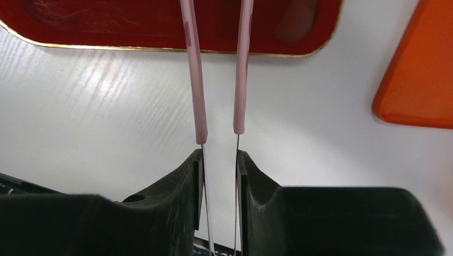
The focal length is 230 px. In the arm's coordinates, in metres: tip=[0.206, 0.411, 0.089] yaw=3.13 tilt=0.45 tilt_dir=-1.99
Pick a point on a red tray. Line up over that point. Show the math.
Red tray: at (99, 24)
Going straight down, the gripper lands at: (209, 110)
Gap right in the picture ≈ -0.078 m
Gap up in the picture ≈ 0.076 m
Picture right, in the arm's axes = (cos(yaw), sin(yaw)) = (cos(3.13), sin(3.13)) = (-1.000, 0.012)
Picture up, in the arm's axes = (-sin(yaw), cos(yaw)) = (-0.012, -1.000)
Move = gap right * picture right + gap up * picture up = -0.078 * (-1.000, 0.012) + 0.076 * (-0.012, -1.000) = (0.077, -0.077) m
New position = tip + move = (0.206, 0.411) + (0.077, -0.077) = (0.283, 0.334) m
Length of the move = sqrt(0.077^2 + (-0.077)^2) = 0.109 m
Lined up before moving (within 0.02 m)? 0.109 >= 0.02, so no
